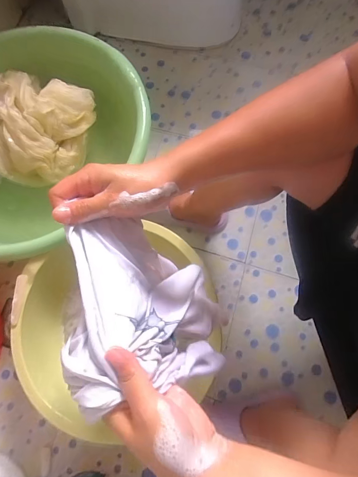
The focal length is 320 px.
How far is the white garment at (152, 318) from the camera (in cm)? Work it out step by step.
Edge pixels: (101, 220), (101, 419)
True span ≈ 22.8 cm
Span in the image = 419 - 220 = 199 px
Distance from the camera = focal length · true span / span in the image = 320 · 22.8 / 199 = 36.7 cm
